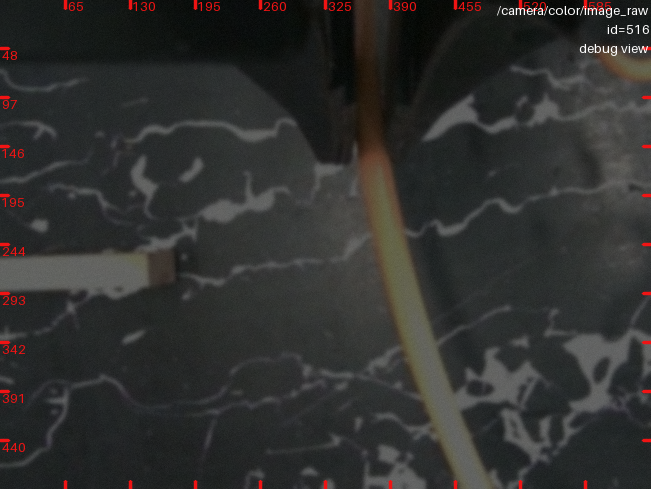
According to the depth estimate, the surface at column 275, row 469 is 236 mm from the camera.
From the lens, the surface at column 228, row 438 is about 238 mm away.
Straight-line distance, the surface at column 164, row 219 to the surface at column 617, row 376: 176 mm.
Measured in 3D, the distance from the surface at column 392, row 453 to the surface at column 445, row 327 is 51 mm.
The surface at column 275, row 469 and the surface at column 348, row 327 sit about 61 mm from each other.
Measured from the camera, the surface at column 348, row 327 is 230 mm away.
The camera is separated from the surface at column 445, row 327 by 224 mm.
